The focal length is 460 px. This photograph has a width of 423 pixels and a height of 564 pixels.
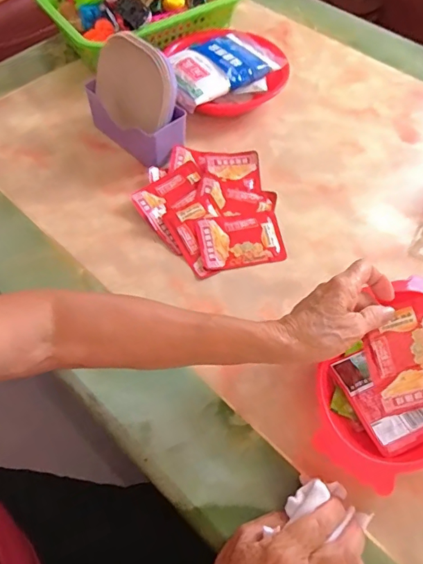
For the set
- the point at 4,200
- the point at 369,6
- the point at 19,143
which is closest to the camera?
the point at 4,200

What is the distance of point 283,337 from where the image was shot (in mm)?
367

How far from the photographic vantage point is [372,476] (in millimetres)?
377

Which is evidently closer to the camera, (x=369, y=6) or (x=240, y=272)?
(x=240, y=272)

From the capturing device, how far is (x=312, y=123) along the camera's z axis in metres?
0.695

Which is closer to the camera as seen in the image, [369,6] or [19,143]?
[19,143]

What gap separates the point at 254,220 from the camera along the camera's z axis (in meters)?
0.567

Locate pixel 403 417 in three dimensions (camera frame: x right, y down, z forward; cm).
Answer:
(18.0, 12.8, 43.4)

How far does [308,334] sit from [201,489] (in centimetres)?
17.4

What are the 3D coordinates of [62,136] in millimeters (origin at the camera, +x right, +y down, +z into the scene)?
(-223, -216, 676)

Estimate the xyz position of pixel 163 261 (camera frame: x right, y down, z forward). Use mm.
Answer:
(-59, -25, 552)

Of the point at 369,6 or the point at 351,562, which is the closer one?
the point at 351,562

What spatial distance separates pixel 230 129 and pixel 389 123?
23.7 centimetres

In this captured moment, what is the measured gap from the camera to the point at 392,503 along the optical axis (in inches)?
16.03

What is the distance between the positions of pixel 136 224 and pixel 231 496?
339 millimetres

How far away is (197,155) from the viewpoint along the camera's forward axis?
62.1cm

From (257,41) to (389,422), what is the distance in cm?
57.9

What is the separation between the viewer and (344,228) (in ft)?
1.904

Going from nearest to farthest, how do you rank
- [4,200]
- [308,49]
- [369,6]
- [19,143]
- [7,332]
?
[7,332] → [4,200] → [19,143] → [308,49] → [369,6]

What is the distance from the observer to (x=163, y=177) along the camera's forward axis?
1.977ft

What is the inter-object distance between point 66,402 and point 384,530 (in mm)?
691

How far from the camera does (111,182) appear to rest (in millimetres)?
615

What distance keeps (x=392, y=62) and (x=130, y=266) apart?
562mm
